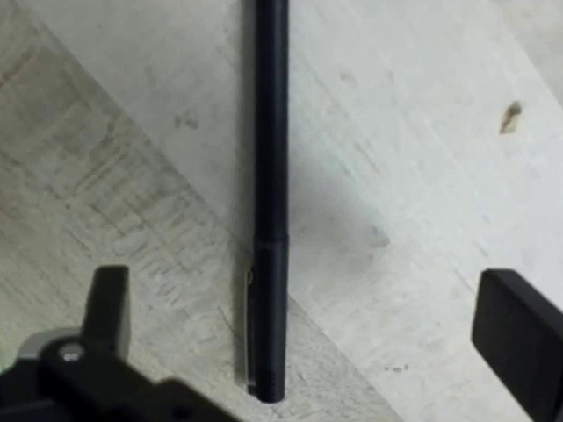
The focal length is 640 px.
The depth at the black pen at <271, 127> is 17.3 centimeters.
The segment joining point <41, 156> and the black pen at <271, 127> has a length of 6.5 centimeters.
In camera coordinates, point <231, 197> has a depth of 18.6 centimeters.
Between point <433, 3> and point <292, 332>, the one that lies farther from the camera is point <292, 332>.
The distance from the camera to point <41, 156> is 17.4 centimeters.
Relative to the camera, point <276, 131> sits at a depth of 17.3 centimeters.
Point <292, 332> and point <363, 189> are 5.1 centimeters apart.
